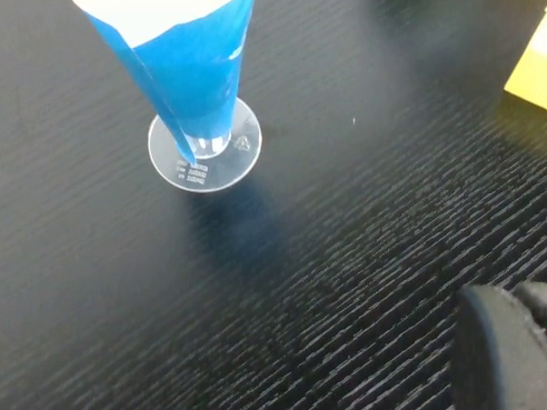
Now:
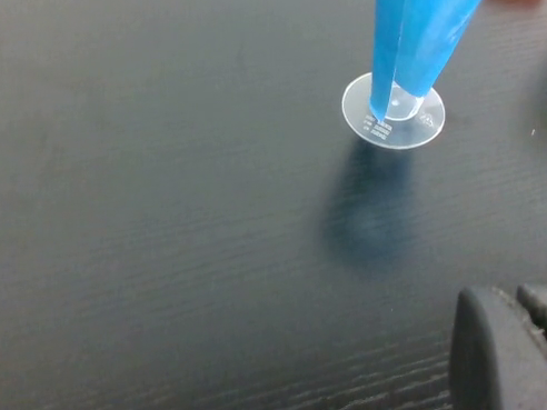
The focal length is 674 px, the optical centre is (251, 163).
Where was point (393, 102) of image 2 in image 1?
[198, 145]
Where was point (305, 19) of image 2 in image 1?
[85, 52]
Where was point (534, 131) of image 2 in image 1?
[354, 120]
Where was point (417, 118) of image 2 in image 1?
[231, 147]
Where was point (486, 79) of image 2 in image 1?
[294, 69]
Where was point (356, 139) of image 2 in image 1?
[174, 192]
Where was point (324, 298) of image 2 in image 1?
[180, 403]
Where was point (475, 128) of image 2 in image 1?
[294, 136]
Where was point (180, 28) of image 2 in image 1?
out of view
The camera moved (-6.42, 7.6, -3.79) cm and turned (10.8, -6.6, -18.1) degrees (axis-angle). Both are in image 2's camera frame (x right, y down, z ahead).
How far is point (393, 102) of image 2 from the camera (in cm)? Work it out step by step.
In image 1: (198, 145)
Lens distortion: small
Without the rotation = (198, 145) rotated by (-10.8, 6.6, 18.1) degrees = (263, 267)
Disparity in y = 267 - 102 = 165 px
Pixels from centre = 267 - 163 = 104 px
Depth = (focal length * move down - pixels from centre * move ahead) / disparity = (674 * 7.6 - 104 * (-3.79)) / 165 = (5122.4 - (-394.16)) / 165 = 5516.56 / 165 = 33.4 cm
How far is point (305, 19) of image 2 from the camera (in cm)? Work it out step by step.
In image 1: (85, 52)
Lens distortion: small
Without the rotation = (85, 52) rotated by (-10.8, 6.6, 18.1) degrees = (188, 147)
Disparity in y = 147 - 19 = 128 px
Pixels from centre = 147 - 163 = -16 px
Depth = (focal length * move down - pixels from centre * move ahead) / disparity = (674 * 7.6 - (-16) * (-3.79)) / 128 = (5122.4 - 60.64) / 128 = 5061.76 / 128 = 39.5 cm
